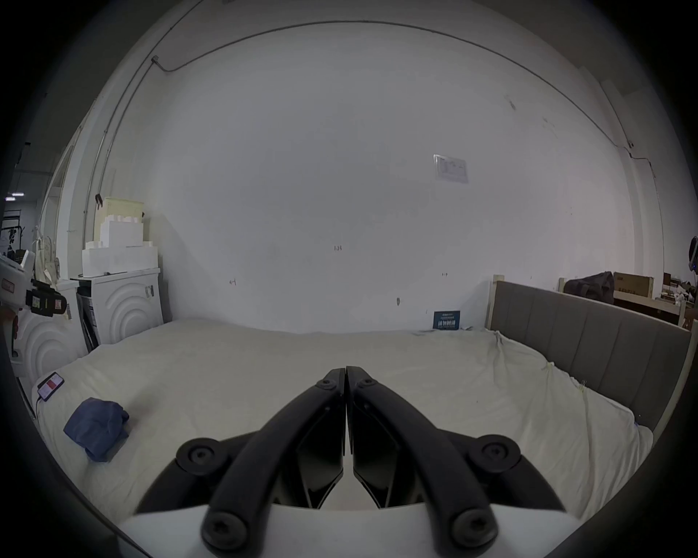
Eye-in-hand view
Tell me how far into the scene the surface at [372, 115] sits, measured from the camera. (Unit: centimetres) That's 99.8 cm.
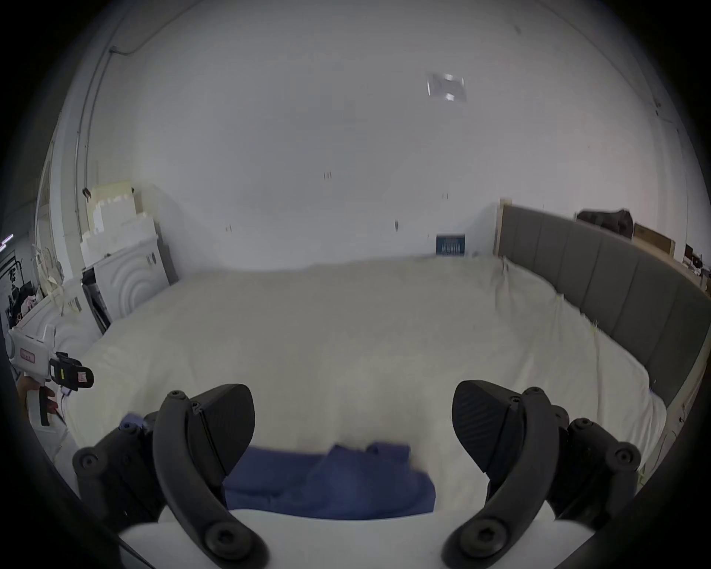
Tell me how far into the scene the surface at [391, 112] sits, measured from the camera. (Unit: centimetres) That's 81.7 cm.
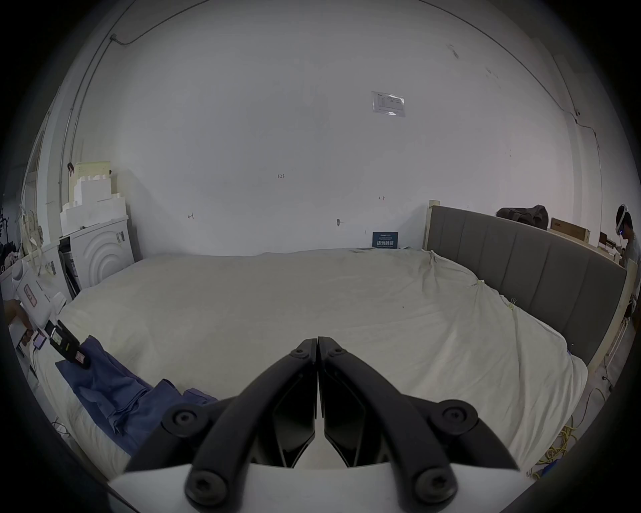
Tell me how far into the scene the surface at [322, 158] sits, measured from the camera. (Unit: centimetres) That's 101.0 cm.
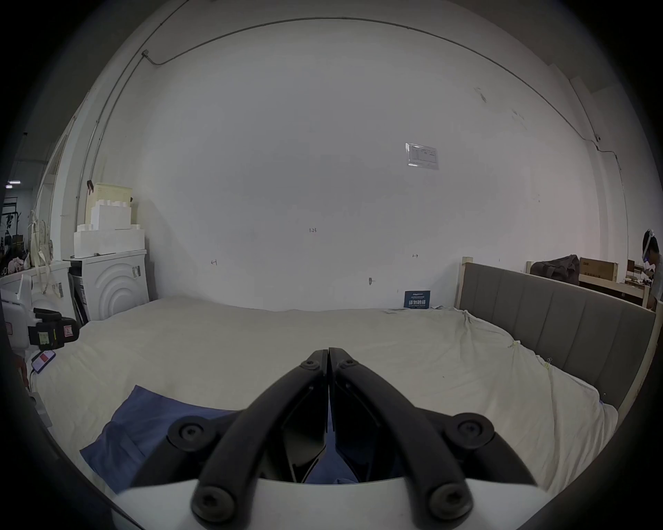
Tell me how far into the scene the surface at [193, 288] sits, measured from the camera. (Unit: centimetres) That's 113.7 cm.
